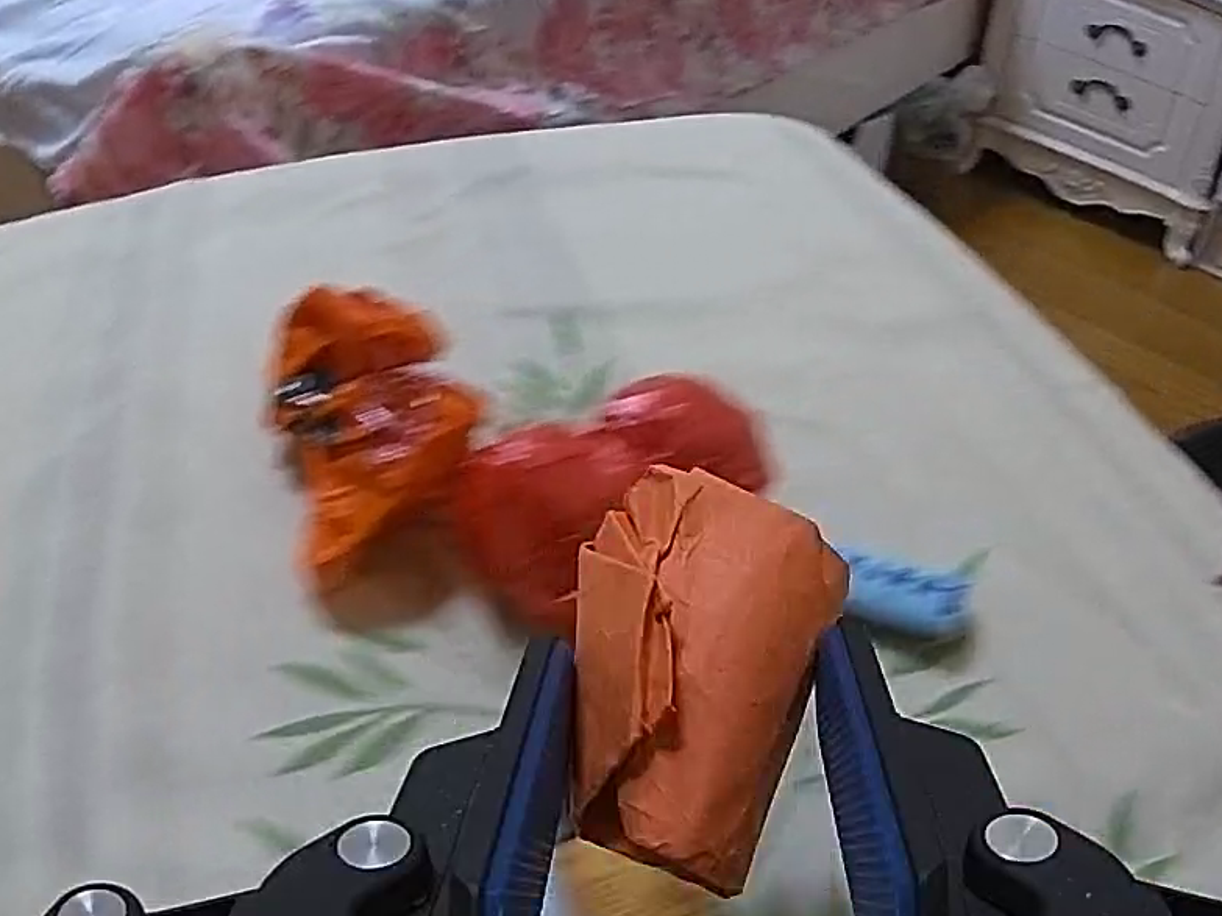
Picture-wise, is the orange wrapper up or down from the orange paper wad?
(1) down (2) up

2

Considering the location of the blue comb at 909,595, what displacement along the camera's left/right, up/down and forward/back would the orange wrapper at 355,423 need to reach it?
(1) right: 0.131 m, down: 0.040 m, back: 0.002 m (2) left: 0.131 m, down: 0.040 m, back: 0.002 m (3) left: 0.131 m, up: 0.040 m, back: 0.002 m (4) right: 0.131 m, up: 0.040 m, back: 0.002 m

1

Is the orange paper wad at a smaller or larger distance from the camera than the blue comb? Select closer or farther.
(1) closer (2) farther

1

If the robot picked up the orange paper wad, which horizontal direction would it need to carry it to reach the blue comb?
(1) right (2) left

1

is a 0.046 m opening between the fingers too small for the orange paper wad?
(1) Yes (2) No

2

